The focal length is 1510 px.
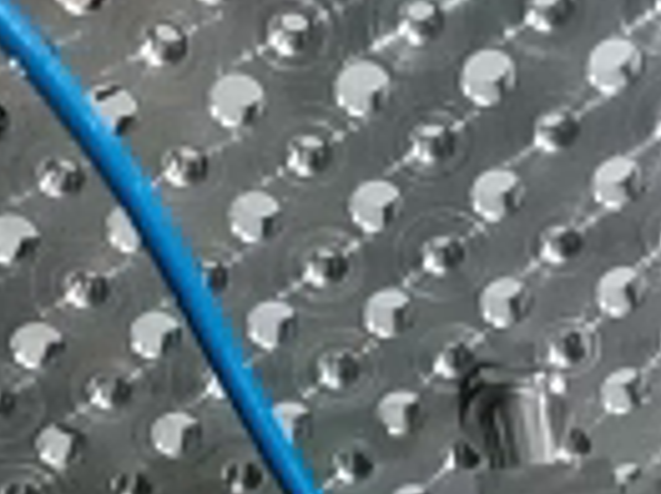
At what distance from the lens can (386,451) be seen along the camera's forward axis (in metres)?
0.271

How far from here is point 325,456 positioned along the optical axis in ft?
0.894

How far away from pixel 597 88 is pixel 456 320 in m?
0.047

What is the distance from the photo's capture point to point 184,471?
27.4cm

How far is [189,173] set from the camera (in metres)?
0.250

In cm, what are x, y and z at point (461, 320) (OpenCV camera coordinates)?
(2.2, 1.2, 26.0)

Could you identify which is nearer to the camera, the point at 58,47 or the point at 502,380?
the point at 58,47

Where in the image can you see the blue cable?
(138, 204)

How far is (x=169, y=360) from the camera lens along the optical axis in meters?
0.265

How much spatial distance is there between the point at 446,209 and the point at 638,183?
32 millimetres

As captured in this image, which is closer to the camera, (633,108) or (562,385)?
(633,108)

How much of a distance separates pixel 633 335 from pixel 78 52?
10.3 cm

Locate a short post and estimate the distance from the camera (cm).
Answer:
(512,410), 26.2 cm

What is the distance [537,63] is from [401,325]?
0.051 meters

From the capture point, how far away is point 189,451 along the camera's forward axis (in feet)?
0.895

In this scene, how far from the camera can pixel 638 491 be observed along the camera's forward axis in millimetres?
275

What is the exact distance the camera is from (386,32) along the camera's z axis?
0.239m

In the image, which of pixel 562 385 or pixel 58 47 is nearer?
pixel 58 47

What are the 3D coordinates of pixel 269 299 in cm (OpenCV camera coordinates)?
(-1.0, 0.9, 25.9)
